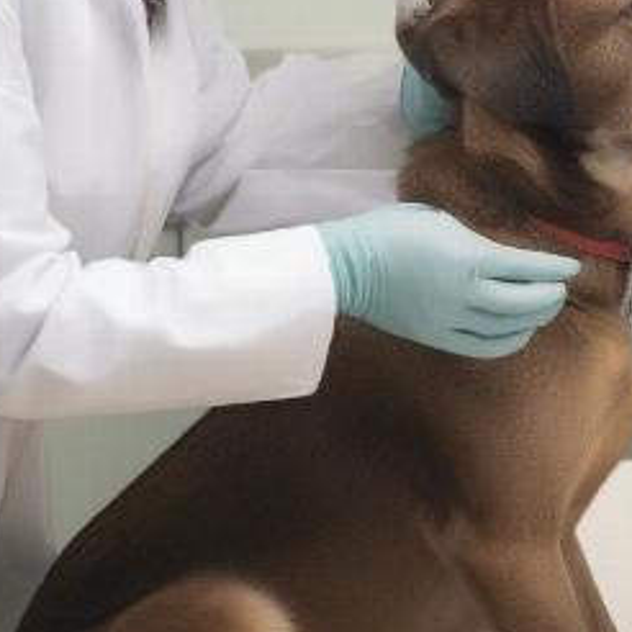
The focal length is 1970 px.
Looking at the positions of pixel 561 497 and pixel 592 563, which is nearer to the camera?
pixel 561 497

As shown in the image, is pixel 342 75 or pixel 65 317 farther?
pixel 342 75

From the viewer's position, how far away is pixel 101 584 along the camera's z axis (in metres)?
1.28

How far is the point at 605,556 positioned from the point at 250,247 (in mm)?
533

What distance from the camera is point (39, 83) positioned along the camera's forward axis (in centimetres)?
123

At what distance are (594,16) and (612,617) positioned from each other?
1.44ft

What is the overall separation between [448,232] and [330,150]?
1.22 ft

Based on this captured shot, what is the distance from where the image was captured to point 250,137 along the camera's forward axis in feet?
5.04

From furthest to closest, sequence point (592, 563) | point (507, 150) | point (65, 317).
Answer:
point (592, 563)
point (507, 150)
point (65, 317)

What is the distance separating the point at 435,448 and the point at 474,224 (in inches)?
5.8

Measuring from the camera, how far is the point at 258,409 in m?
1.32

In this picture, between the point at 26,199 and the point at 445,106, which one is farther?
the point at 445,106

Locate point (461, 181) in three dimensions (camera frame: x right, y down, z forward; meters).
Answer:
(0.10, -0.09, 1.30)

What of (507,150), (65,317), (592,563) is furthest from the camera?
(592,563)

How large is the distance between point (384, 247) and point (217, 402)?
0.43 feet

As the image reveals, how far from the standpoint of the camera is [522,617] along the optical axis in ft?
3.94

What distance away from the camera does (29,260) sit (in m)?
1.09

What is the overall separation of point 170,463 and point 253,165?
293 mm

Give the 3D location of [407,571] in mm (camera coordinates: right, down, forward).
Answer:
(59, 164, 1276)

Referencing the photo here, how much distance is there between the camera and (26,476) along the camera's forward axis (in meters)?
1.47

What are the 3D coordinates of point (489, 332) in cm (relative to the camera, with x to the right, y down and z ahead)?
(10, 1, 117)

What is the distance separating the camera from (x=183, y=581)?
1231mm

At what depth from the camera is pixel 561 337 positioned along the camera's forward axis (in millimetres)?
1246
